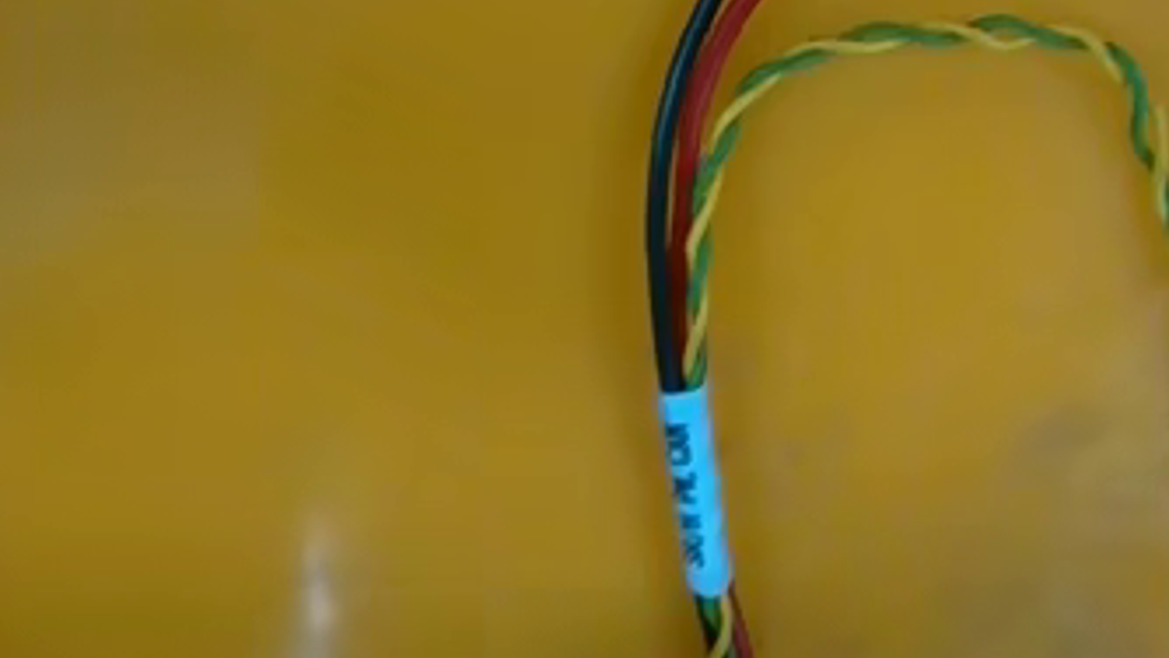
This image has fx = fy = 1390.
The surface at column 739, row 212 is 0 centimetres above the tabletop.
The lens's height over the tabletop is 12 centimetres.
